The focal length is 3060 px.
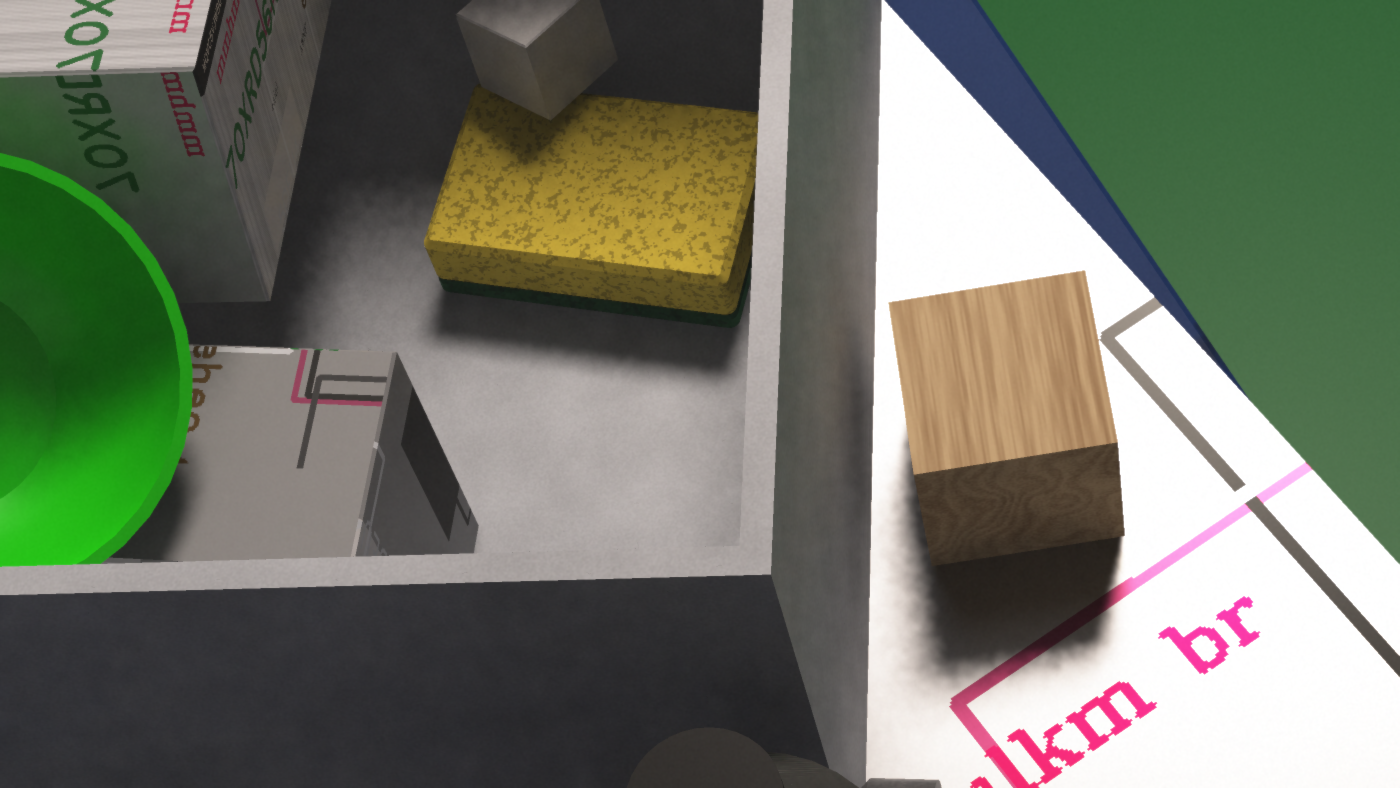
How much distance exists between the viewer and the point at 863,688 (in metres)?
0.762

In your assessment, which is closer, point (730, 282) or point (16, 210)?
point (16, 210)

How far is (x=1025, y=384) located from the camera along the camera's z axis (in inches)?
29.57

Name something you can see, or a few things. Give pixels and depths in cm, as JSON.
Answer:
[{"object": "cube", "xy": [1008, 418], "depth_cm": 74.7}]

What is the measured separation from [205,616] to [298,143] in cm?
20.1

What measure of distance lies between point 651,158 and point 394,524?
14.7cm

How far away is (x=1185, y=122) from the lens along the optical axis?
1.846m

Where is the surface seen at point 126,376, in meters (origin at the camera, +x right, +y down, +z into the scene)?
(-0.136, -0.004, 0.725)

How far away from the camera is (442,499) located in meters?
0.774

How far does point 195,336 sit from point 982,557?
0.758ft

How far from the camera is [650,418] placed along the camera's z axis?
817mm

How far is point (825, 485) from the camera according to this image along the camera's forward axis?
69.7 cm

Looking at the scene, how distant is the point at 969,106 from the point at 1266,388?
93.0cm

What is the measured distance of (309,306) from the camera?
85.2cm

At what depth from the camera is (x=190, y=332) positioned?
0.854 metres

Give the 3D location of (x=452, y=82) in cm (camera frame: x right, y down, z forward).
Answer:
(-7.1, -9.0, 88.3)

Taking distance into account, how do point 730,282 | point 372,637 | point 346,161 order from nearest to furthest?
point 372,637
point 730,282
point 346,161

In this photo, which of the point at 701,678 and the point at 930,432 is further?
the point at 930,432
